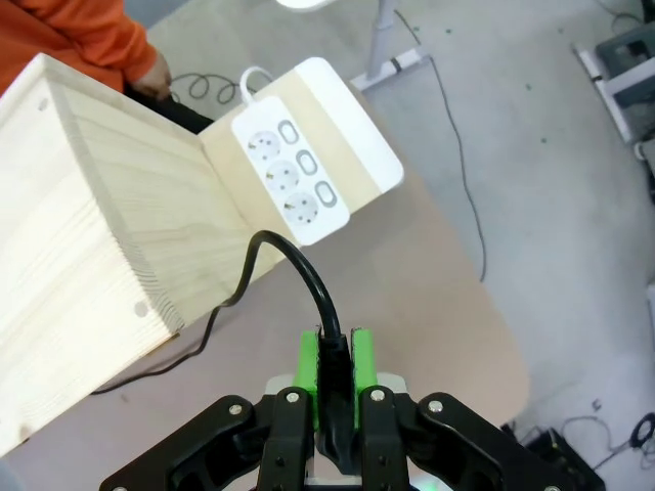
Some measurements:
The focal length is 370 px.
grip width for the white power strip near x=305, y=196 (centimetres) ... 6.8
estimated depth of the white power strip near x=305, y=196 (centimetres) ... 40.6
